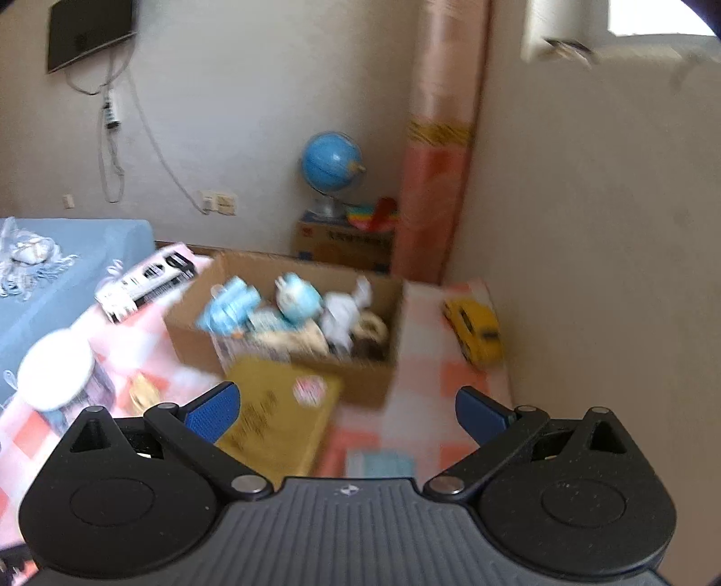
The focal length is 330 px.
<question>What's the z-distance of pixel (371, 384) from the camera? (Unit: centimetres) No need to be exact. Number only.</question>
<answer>28</answer>
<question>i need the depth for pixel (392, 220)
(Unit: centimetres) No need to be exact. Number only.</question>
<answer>109</answer>
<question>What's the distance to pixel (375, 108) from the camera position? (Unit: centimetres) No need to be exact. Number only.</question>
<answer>102</answer>
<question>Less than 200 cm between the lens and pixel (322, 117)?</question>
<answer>Yes</answer>
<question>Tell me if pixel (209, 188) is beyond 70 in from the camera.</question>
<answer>No</answer>
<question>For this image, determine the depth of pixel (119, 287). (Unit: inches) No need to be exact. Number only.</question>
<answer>16</answer>
